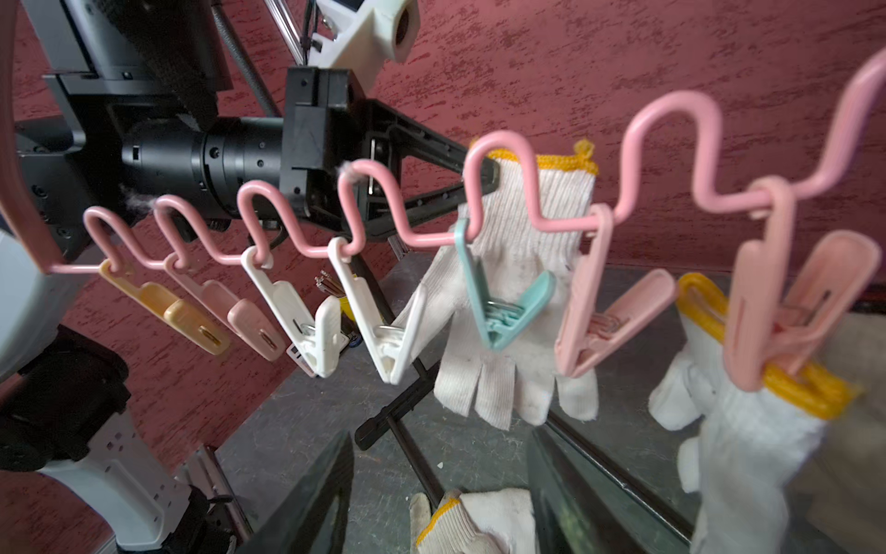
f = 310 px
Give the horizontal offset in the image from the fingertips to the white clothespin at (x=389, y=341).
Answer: Left by 2.9 centimeters
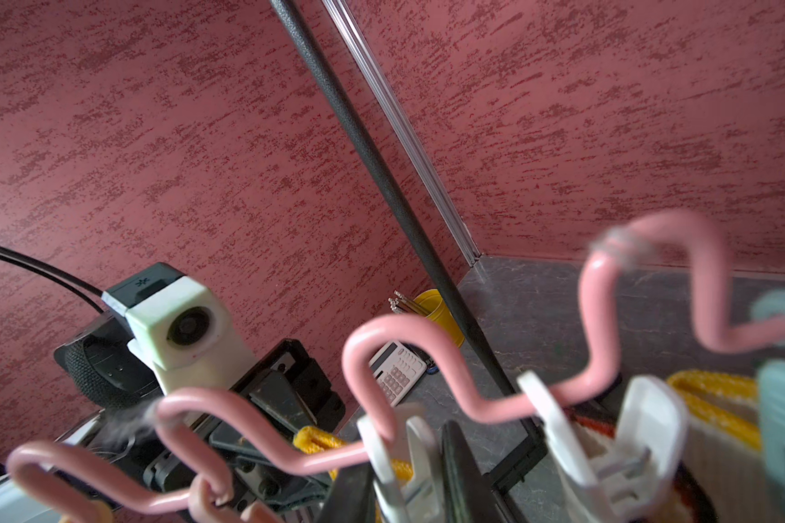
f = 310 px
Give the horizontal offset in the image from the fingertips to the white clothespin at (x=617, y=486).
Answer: Right by 5.3 centimeters
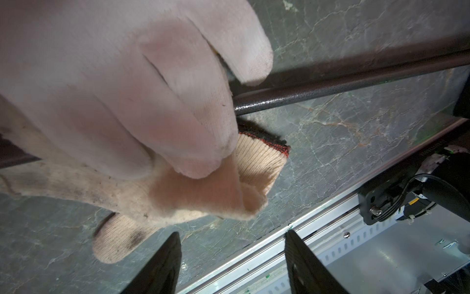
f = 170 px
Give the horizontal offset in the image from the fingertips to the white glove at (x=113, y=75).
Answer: Left by 5.3 centimeters
